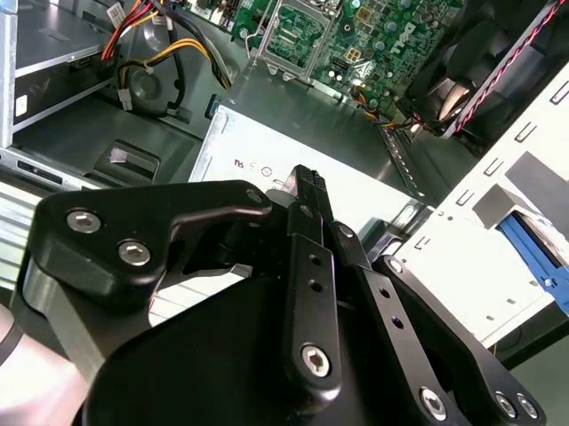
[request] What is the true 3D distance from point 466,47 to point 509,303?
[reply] about 40.8 cm
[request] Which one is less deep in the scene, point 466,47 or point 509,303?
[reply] point 466,47
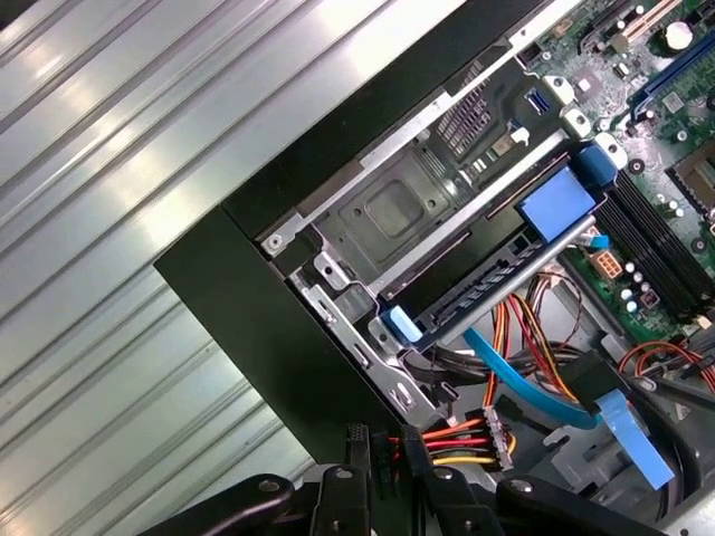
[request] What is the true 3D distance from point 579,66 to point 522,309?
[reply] about 19.3 cm
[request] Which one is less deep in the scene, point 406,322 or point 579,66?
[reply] point 406,322
